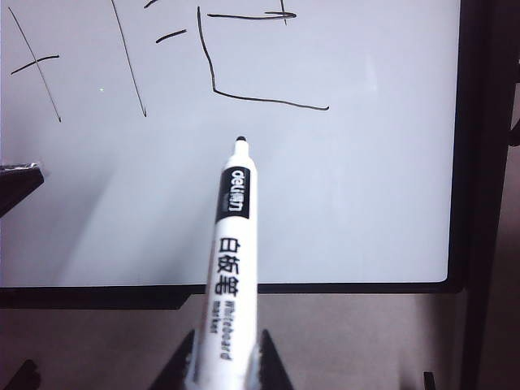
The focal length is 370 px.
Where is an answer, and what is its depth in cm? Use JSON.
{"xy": [252, 58], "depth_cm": 31.1}
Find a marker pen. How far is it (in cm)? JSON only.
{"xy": [231, 267], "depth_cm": 10.4}
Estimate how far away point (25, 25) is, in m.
0.330
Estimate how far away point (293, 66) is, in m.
0.309
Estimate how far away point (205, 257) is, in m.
0.450
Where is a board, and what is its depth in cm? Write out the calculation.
Position in the image: (342, 203)
Endpoints: (6, 143), (452, 143)
Size in pixels = 452 − 6 = 446 px
Real size ≈ 45.4 cm
Depth = focal length × real size / size in pixels = 370 × 45.4 / 446 = 37.7 cm
